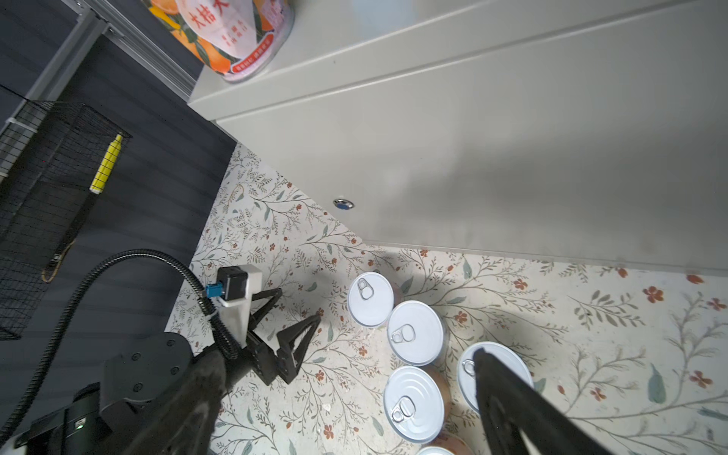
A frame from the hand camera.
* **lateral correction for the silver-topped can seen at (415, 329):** Right: 3.5 inches
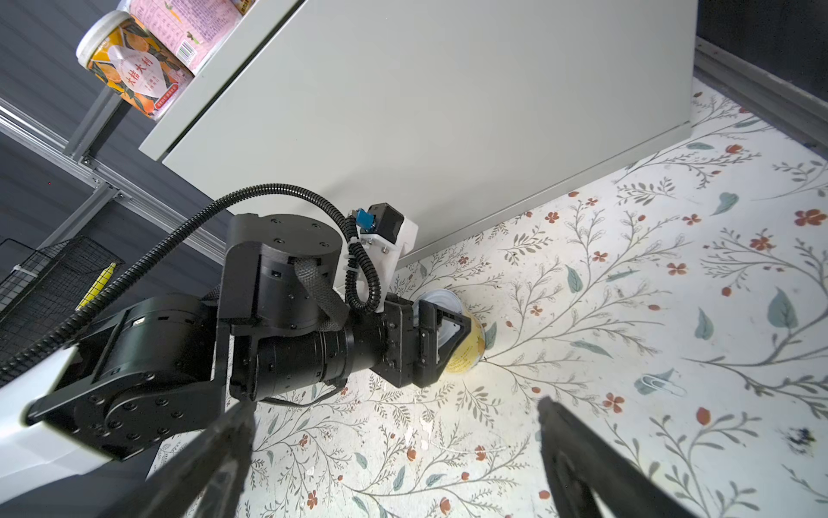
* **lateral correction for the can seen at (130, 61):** Left: 10.1 inches
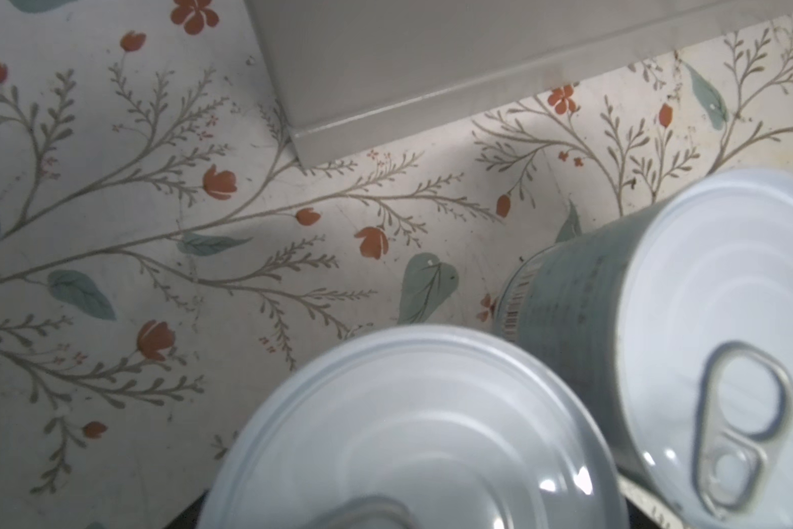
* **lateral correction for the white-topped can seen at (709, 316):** Right: 2.5 inches
